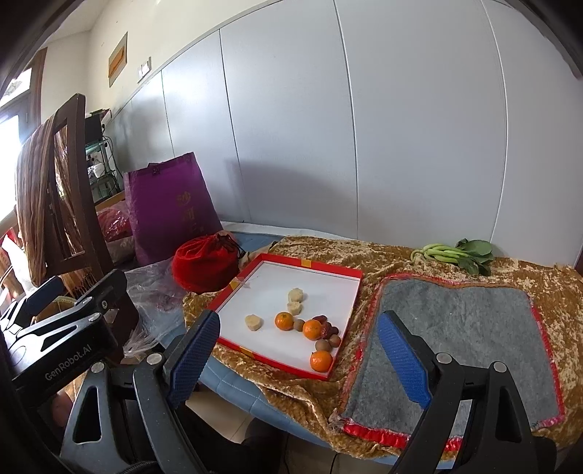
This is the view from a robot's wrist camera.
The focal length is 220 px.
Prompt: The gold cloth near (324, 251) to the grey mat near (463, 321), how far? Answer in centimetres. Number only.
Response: 38.5

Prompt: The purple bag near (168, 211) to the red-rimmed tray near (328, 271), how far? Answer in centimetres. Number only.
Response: 43.5

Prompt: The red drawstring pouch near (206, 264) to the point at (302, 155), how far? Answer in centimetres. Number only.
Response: 38.2

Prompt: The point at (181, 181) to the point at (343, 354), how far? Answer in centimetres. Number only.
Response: 53.8

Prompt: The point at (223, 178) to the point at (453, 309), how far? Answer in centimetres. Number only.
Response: 80.9

